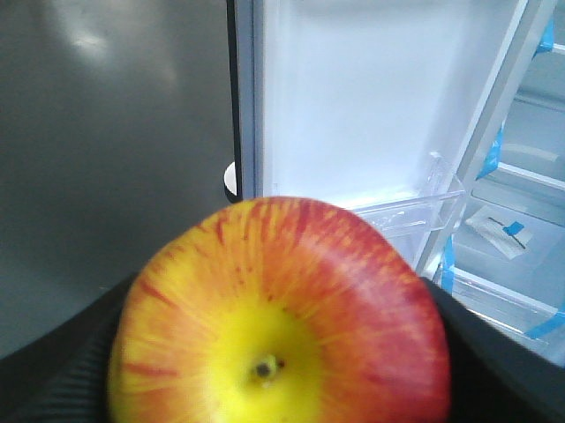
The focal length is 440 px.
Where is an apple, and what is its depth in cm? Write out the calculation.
Location: (281, 313)
Opposite edges: (123, 310), (436, 310)
Size in the image = 436 − 123 = 313 px
Actual size ≈ 6.4 cm
Distance from the camera = focal length × actual size / size in the image = 440 × 6.4 / 313 = 9.0 cm
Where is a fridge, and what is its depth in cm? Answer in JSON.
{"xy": [409, 114], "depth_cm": 61.9}
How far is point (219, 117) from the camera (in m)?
2.115
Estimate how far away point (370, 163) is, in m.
0.663
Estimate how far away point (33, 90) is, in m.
2.243
